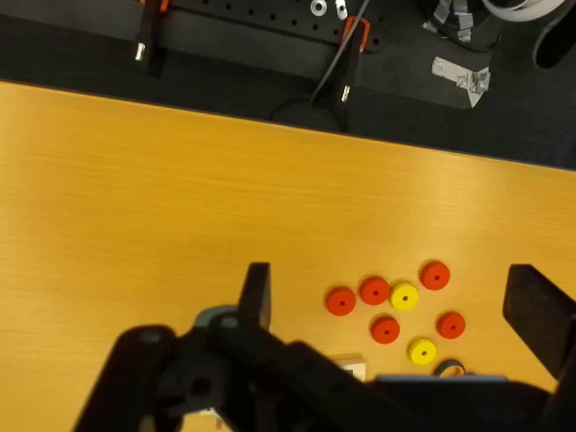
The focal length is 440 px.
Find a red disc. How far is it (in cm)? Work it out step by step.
Location: (375, 288)
Opposite edges: (361, 297), (388, 284)
Apparent span = √((388 - 361)² + (297 - 284)²) = 30 px
True span ≈ 3.7 cm
Distance = focal length · true span / apparent span = 440 · 3.7 / 30 = 54.3 cm
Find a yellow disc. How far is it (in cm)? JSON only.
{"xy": [404, 296], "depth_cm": 55.7}
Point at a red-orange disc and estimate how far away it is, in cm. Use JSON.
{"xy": [386, 329], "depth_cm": 56.8}
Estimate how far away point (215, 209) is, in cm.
48.5
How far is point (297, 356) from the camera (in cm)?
9.4
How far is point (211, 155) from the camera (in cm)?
46.5
